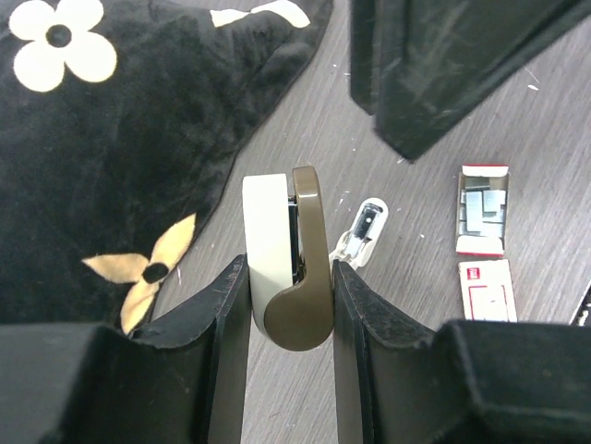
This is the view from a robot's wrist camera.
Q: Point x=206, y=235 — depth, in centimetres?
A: 44.3 cm
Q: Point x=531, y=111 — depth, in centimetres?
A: 30.9 cm
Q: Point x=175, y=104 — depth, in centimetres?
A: 34.9 cm
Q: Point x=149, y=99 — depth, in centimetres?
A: 33.6 cm
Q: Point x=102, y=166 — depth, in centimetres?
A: 33.5 cm
